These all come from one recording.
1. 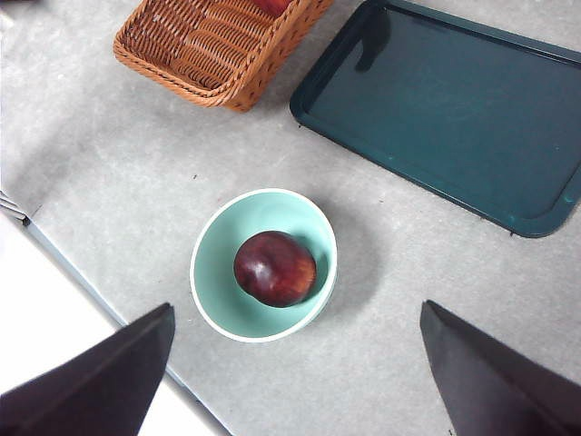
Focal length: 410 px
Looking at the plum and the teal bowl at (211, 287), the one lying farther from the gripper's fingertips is the teal bowl.
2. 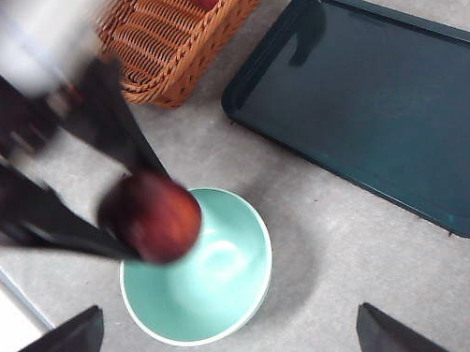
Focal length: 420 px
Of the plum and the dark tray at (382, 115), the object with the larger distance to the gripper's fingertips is the dark tray.
